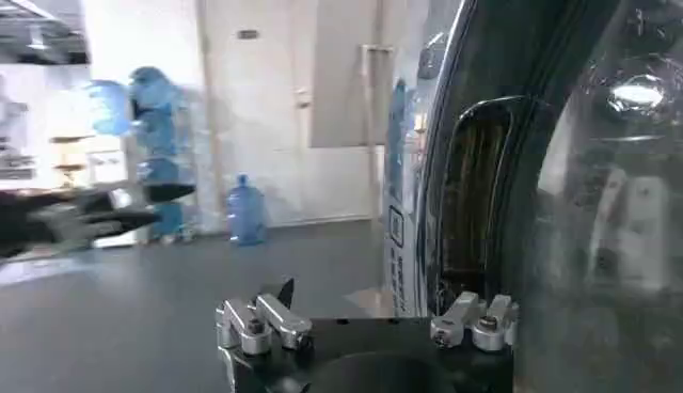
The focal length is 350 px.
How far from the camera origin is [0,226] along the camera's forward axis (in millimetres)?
343

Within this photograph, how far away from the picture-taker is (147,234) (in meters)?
3.48
